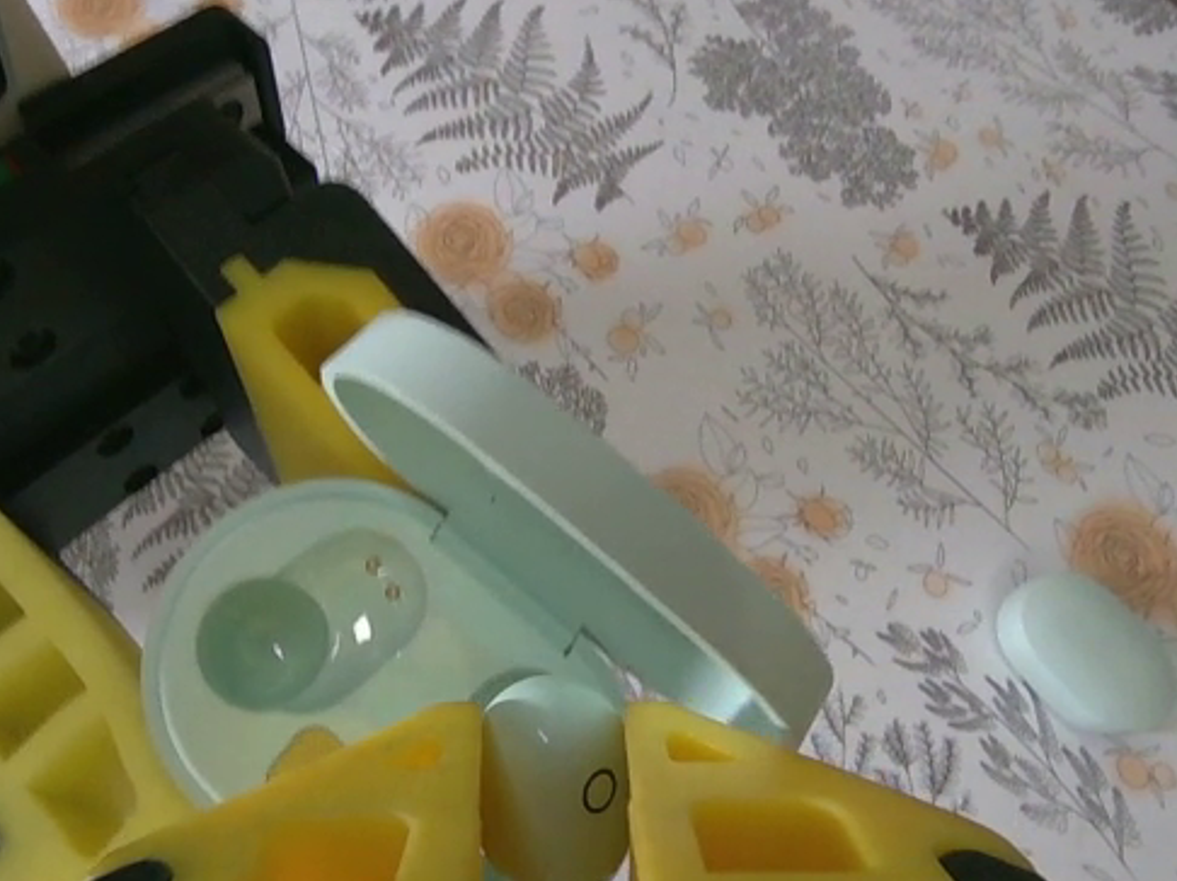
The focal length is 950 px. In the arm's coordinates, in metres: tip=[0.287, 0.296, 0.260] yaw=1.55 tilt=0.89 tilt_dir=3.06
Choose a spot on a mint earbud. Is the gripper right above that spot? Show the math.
Mint earbud: at (558, 782)
Going straight down, the gripper lands at: (551, 751)
Error right in the image ≈ 0.000 m
Error up in the image ≈ -0.004 m
Image right, in the arm's axes = (cos(yaw), sin(yaw)) = (cos(1.55), sin(1.55)) = (0.021, 1.000)
Image up, in the arm's axes = (-sin(yaw), cos(yaw)) = (-1.000, 0.021)
Move = error right * image right + error up * image up = 0.000 * (0.021, 1.000) + (-0.004) * (-1.000, 0.021) = (0.004, 0.000) m
Target = tip + move = (0.287, 0.296) + (0.004, 0.000) = (0.291, 0.296) m
Length of the move = sqrt(0.004^2 + 0.000^2) = 0.004 m
Lined up (within 0.02 m)? 0.004 < 0.02, so yes
